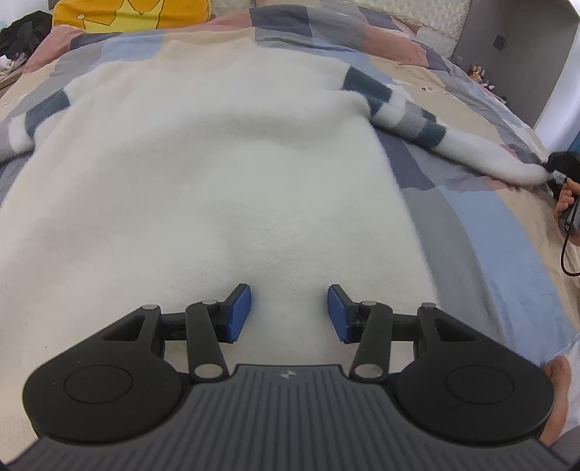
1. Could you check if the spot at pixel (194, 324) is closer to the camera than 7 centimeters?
no
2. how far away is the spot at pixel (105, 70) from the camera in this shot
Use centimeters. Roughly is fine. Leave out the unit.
33
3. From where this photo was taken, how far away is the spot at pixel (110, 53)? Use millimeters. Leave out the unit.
466
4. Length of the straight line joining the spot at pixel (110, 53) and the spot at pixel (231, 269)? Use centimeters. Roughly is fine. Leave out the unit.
69
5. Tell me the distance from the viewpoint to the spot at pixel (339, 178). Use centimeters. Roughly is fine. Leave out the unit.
23
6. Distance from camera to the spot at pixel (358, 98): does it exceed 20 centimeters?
yes
